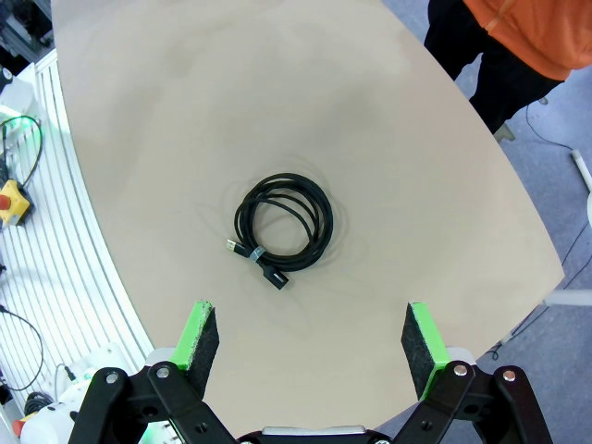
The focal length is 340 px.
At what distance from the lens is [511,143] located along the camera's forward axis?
1.375 metres

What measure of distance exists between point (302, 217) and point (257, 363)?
7.93 inches

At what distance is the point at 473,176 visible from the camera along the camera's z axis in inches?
17.95

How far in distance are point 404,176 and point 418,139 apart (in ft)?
0.212

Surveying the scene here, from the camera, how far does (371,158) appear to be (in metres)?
0.463

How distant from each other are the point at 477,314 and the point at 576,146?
1678mm

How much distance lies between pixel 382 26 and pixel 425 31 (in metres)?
1.312

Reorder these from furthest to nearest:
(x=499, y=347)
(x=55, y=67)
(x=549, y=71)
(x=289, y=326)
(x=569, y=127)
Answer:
(x=569, y=127) → (x=499, y=347) → (x=55, y=67) → (x=549, y=71) → (x=289, y=326)

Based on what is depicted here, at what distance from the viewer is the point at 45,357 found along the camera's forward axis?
565 mm

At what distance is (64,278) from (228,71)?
1.752ft

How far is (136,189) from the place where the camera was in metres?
0.464

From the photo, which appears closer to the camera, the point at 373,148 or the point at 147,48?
the point at 373,148

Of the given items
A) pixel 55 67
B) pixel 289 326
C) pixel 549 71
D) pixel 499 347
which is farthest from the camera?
pixel 499 347

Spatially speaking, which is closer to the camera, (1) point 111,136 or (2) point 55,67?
(1) point 111,136

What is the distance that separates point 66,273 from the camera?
1.950ft

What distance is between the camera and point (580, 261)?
1268 mm

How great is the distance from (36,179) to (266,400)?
0.712 meters

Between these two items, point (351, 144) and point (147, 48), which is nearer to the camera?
point (351, 144)

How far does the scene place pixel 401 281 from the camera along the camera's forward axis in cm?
43.6

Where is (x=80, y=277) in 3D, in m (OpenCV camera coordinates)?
(-0.444, 0.099, 0.592)

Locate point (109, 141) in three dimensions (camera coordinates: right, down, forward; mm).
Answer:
(-305, -141, 479)

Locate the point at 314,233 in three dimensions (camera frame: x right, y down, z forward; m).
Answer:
(0.023, 0.006, 0.436)

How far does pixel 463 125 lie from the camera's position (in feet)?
1.538
